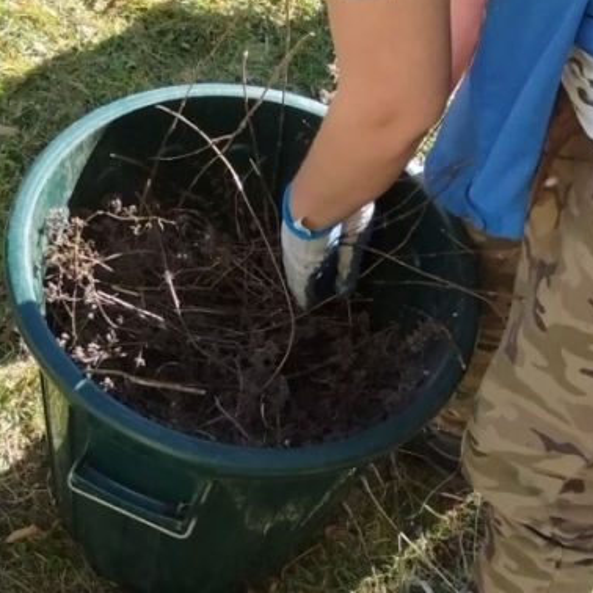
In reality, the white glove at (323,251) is 0.3ft wide.
